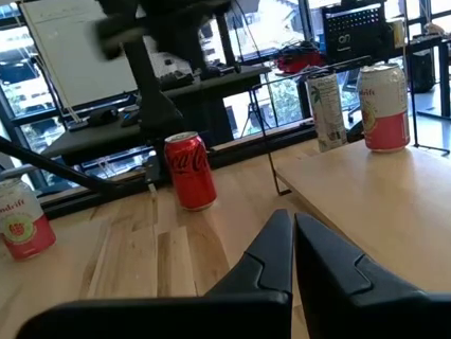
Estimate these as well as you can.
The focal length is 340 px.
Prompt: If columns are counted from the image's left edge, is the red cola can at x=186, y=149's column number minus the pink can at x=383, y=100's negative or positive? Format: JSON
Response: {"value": "negative"}

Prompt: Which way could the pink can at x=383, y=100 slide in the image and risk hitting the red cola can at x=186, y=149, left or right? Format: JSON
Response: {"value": "left"}

